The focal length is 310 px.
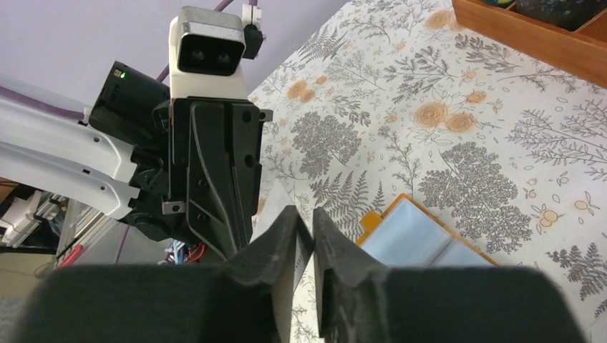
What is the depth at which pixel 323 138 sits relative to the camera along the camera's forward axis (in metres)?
0.49

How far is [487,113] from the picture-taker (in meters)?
0.35

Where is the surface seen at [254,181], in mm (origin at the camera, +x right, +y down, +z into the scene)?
(-44, 5, 260)

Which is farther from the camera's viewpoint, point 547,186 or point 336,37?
point 336,37

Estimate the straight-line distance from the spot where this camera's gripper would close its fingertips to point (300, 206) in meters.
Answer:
0.30

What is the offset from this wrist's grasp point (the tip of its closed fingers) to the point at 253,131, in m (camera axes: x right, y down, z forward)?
(-0.039, -0.051, 0.083)

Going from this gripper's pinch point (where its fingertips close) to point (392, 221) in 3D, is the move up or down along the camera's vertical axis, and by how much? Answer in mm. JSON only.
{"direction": "down", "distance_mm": 31}

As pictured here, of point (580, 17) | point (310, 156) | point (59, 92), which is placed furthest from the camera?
point (59, 92)

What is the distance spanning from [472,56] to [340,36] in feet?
0.89

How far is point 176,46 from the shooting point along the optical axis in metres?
0.21

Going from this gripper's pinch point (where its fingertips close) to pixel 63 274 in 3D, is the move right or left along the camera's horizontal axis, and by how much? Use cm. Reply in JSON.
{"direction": "left", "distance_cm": 2.5}

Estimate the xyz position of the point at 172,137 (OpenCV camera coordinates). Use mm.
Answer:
(-99, -28, 227)

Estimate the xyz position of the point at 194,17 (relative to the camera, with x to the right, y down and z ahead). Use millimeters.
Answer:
(-73, -102, 199)

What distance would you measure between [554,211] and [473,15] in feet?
0.89

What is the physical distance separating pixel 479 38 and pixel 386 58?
13.1 cm

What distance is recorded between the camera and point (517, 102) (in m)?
0.34

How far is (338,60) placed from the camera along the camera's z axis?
0.56m

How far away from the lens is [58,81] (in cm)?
57.8

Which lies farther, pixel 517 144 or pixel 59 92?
pixel 59 92

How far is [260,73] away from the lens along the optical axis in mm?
713

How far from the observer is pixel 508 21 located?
13.75 inches

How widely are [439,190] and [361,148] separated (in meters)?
0.13

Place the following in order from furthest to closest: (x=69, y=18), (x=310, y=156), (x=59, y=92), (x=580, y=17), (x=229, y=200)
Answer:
(x=59, y=92), (x=69, y=18), (x=310, y=156), (x=580, y=17), (x=229, y=200)

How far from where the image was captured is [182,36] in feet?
0.65

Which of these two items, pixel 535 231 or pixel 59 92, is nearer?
pixel 535 231

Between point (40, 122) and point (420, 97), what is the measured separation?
42.8cm

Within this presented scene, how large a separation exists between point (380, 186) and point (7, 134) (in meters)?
0.39
